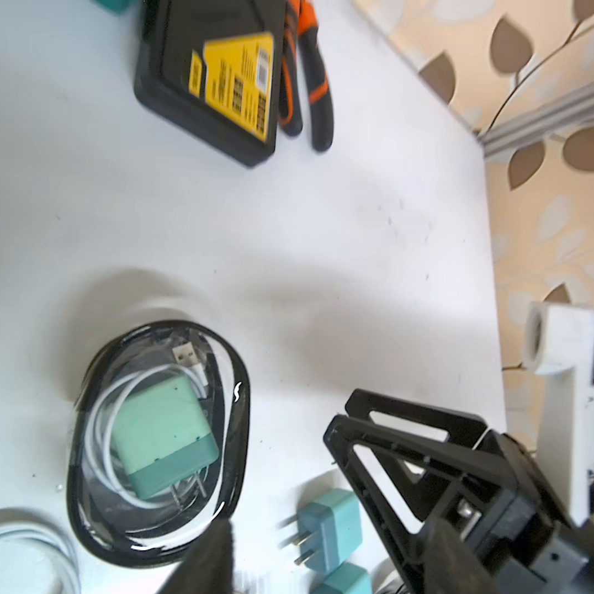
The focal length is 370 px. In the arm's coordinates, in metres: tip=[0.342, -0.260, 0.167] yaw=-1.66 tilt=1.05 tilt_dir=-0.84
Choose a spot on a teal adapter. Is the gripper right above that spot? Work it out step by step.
Teal adapter: pixel (160, 441)
Where the gripper would land: (135, 486)
Error right in the image ≈ 0.008 m
Error up in the image ≈ 0.018 m
Image right, in the arm's axes = (cos(yaw), sin(yaw)) = (cos(-1.66), sin(-1.66)) = (-0.089, -0.996)
Image up, in the arm's axes = (-sin(yaw), cos(yaw)) = (0.996, -0.089)
Move = error right · image right + error up · image up = 0.008 · (-0.089, -0.996) + 0.018 · (0.996, -0.089) = (0.017, -0.010) m
New position = tip + move = (0.342, -0.260) + (0.017, -0.010) = (0.359, -0.270) m
Length of the move = √(0.017² + (-0.010)²) = 0.01972 m
Lined up (within 0.02 m)? 0.01972 < 0.02, so yes
